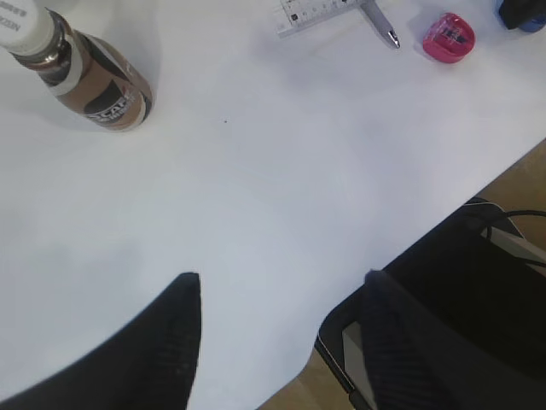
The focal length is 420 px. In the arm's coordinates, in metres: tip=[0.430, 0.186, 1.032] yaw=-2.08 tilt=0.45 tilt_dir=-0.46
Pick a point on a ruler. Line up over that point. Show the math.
Ruler: pixel (294, 16)
Where the gripper would land: (284, 248)
Gap right in the picture: about 0.009 m
Gap up in the picture: about 0.217 m
Picture right, in the arm's axes = (cos(yaw), sin(yaw)) = (cos(-2.08), sin(-2.08)) = (-0.487, -0.873)
Picture up, in the arm's axes = (-sin(yaw), cos(yaw)) = (0.873, -0.487)
Move = gap right * picture right + gap up * picture up = 0.009 * (-0.487, -0.873) + 0.217 * (0.873, -0.487) = (0.185, -0.114) m
Goal = tip + move = (0.430, 0.186) + (0.185, -0.114) = (0.615, 0.072) m
Length of the move = sqrt(0.185^2 + (-0.114)^2) = 0.217 m
Lined up before moving (within 0.02 m)? 0.217 >= 0.02, so no
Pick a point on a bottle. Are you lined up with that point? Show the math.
Bottle: pixel (90, 77)
Where the gripper would land: (284, 248)
Gap right in the picture: about -0.132 m
Gap up in the picture: about 0.121 m
Picture right, in the arm's axes = (cos(yaw), sin(yaw)) = (cos(-2.08), sin(-2.08)) = (-0.487, -0.873)
Picture up, in the arm's axes = (-sin(yaw), cos(yaw)) = (0.873, -0.487)
Move = gap right * picture right + gap up * picture up = -0.132 * (-0.487, -0.873) + 0.121 * (0.873, -0.487) = (0.170, 0.056) m
Goal = tip + move = (0.430, 0.186) + (0.170, 0.056) = (0.600, 0.242) m
Length of the move = sqrt(0.170^2 + 0.056^2) = 0.179 m
Lined up (within 0.02 m)? 0.179 >= 0.02, so no
